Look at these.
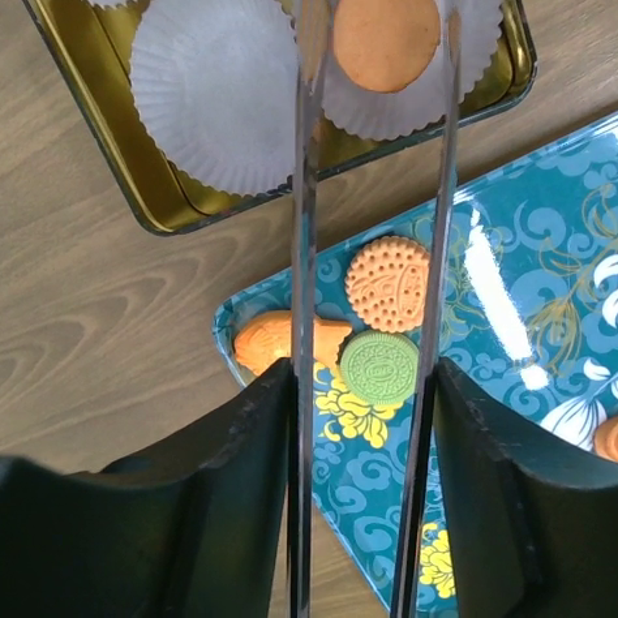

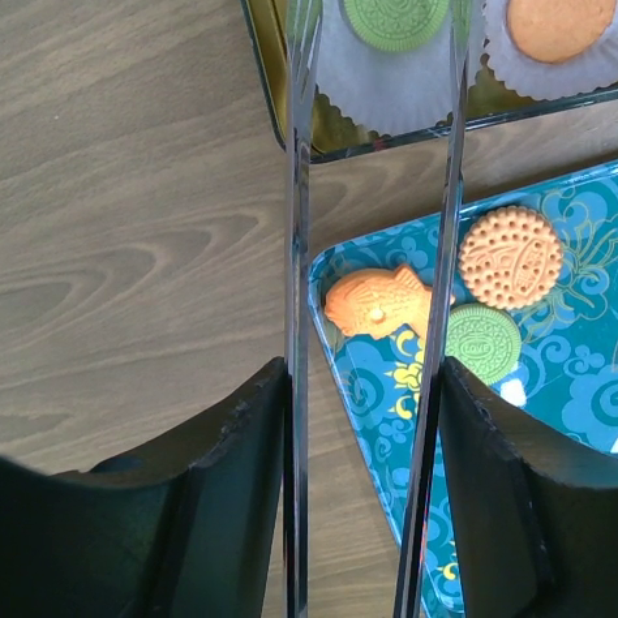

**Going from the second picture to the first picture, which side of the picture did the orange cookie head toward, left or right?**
left

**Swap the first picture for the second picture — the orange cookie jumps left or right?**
right

